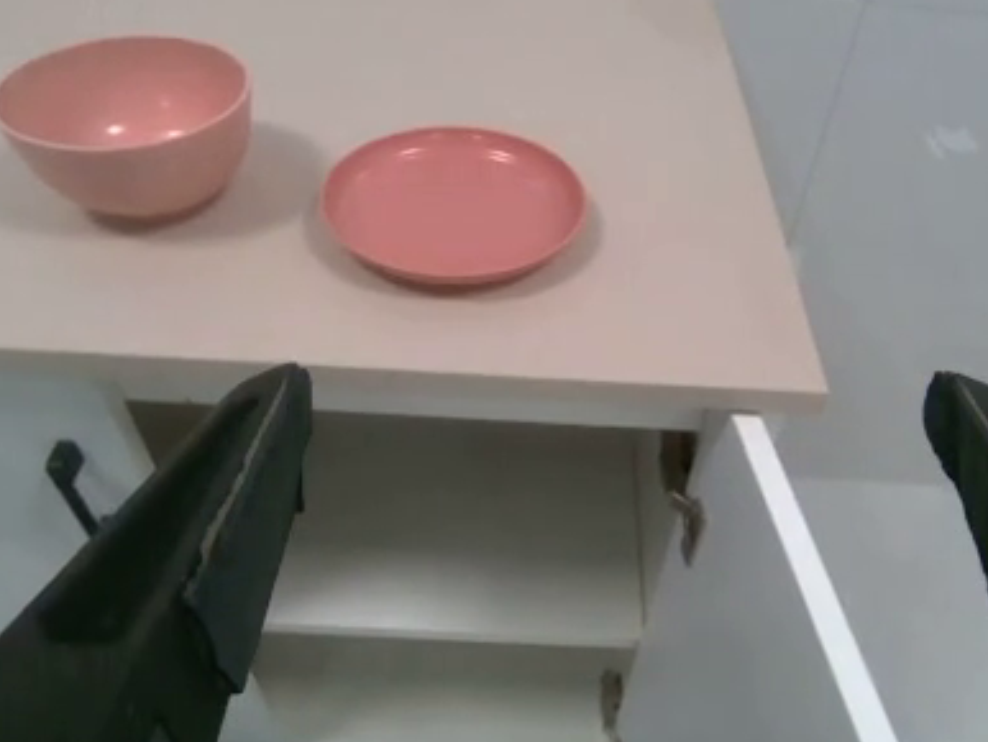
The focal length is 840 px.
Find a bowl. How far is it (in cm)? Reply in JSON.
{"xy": [121, 121], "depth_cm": 54.9}
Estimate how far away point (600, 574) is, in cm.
79.9
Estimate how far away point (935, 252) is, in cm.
110.5
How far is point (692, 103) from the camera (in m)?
0.714
